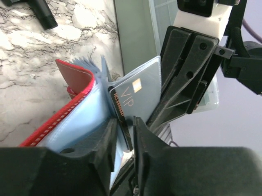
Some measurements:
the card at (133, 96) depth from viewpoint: 13.3 centimeters
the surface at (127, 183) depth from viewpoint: 37.1 centimeters
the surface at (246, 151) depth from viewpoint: 3.4 centimeters
